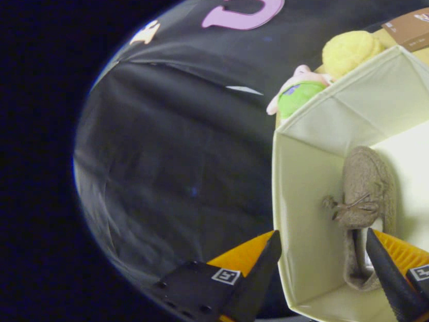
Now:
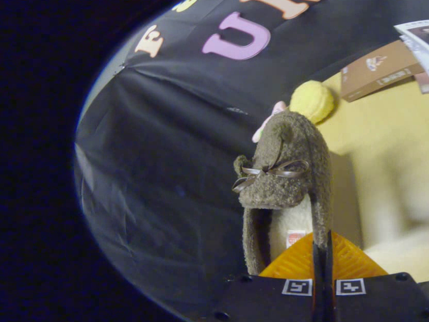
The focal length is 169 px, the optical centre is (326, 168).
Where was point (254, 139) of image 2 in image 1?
[269, 111]
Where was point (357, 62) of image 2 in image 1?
[402, 17]
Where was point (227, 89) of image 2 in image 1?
[231, 62]
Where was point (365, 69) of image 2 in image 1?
[419, 21]
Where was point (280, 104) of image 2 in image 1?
[302, 67]
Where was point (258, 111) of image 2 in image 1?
[269, 83]
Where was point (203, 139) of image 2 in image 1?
[202, 122]
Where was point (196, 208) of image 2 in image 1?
[192, 212]
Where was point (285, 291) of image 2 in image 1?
on the gripper
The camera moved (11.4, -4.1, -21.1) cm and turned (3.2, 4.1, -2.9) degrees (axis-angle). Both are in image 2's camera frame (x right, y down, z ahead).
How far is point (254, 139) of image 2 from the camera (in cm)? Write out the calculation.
Same point in image 1: (269, 111)
Lens distortion: too large to triangulate
Depth by eye: about 70.2 cm
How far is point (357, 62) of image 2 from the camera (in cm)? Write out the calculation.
Same point in image 1: (402, 17)
Lens distortion: too large to triangulate
Depth by eye: about 49.7 cm
